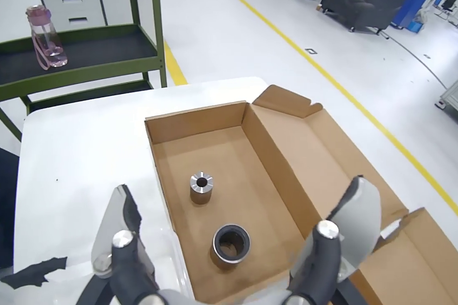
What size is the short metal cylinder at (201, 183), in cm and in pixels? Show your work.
Real size: about 5.8 cm
Endpoints: (201, 171), (201, 204)
Size in pixels = 204 - 171 = 33 px
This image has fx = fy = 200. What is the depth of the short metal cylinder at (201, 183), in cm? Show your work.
Distance = focal length * real size / size in pixels = 200 * 5.8 / 33 = 35.2 cm
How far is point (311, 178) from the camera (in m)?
0.354
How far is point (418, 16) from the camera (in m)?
2.947
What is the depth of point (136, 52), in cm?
84.1
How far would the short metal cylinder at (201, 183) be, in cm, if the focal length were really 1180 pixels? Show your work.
Distance = focal length * real size / size in pixels = 1180 * 5.8 / 33 = 207.4 cm
